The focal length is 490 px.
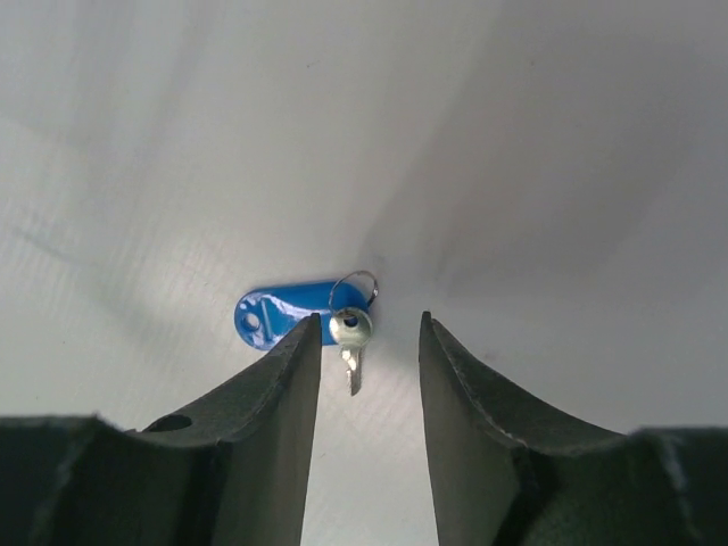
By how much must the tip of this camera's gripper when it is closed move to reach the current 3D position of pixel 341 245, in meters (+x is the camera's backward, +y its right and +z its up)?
(-0.016, -0.009, 0.026)

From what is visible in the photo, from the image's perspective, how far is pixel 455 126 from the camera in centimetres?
15.2

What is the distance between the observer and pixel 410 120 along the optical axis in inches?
6.06

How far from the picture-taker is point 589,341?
155 millimetres

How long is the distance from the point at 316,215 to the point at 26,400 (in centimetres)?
15.0

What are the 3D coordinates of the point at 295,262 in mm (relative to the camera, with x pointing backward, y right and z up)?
(-170, -24, 4)

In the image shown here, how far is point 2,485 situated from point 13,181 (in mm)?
197

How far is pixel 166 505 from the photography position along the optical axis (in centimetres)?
4.5

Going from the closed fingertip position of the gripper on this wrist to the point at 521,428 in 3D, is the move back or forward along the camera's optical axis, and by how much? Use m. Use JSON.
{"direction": "back", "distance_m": 0.078}

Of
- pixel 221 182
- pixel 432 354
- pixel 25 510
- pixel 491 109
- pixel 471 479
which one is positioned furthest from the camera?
pixel 221 182

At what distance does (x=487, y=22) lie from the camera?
14.4cm

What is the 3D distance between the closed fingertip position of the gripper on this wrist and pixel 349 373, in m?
0.031

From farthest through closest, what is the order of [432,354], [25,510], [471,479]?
1. [432,354]
2. [471,479]
3. [25,510]

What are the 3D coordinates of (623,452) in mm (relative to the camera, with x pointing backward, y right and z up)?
(-35, 19, -13)

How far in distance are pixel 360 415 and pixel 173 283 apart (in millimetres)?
83

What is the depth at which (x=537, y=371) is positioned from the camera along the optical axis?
0.526ft

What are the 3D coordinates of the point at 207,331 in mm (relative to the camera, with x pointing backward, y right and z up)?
(-182, -58, -22)

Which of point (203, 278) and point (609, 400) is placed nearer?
point (609, 400)

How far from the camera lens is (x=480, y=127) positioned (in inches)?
5.91

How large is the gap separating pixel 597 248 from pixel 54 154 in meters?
0.192

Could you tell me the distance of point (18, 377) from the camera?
8.03 inches

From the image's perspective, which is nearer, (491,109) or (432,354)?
(432,354)

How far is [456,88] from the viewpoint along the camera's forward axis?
15.0 centimetres

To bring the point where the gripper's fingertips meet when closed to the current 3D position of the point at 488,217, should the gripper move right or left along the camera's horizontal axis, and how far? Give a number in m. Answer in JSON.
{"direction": "right", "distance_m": 0.038}

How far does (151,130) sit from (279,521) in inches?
5.60

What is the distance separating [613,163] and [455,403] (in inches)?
3.94

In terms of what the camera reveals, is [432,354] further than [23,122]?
No
